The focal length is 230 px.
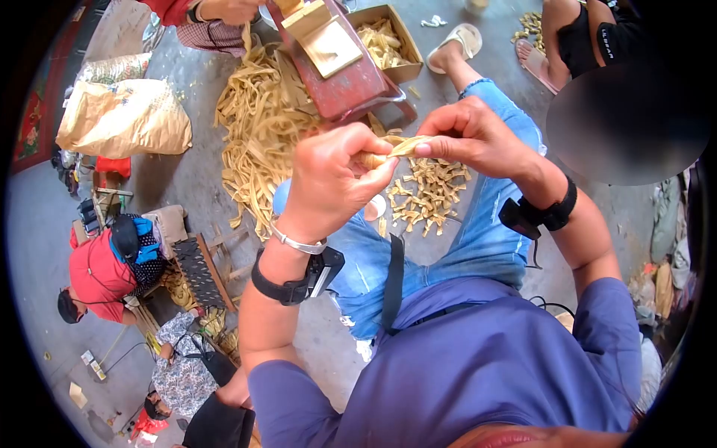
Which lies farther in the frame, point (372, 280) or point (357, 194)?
point (372, 280)

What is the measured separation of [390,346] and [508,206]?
22.2 centimetres

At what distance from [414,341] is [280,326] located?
0.520 feet

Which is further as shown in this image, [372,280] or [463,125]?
[372,280]

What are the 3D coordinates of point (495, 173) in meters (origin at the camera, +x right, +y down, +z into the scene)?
(0.126, -0.042, 0.176)

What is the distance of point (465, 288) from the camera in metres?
0.338

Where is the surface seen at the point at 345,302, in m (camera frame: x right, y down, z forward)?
(-0.019, 0.157, 0.420)

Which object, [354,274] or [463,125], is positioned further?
[354,274]

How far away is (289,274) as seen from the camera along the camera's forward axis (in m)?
0.214

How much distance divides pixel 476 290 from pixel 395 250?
179 millimetres

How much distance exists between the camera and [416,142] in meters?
0.198

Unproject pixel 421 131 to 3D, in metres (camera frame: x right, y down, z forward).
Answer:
(0.062, -0.083, 0.196)

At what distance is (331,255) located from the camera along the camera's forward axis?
0.265 metres

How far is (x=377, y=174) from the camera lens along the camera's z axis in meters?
0.196

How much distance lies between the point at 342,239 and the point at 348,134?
0.739 ft

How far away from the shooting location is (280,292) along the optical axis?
21.9 cm

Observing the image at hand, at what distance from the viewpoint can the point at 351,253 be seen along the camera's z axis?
1.246 ft

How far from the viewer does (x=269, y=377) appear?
20.4cm

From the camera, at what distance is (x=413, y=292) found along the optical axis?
1.228ft

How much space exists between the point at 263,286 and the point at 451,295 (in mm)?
284

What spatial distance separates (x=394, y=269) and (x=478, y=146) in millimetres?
294
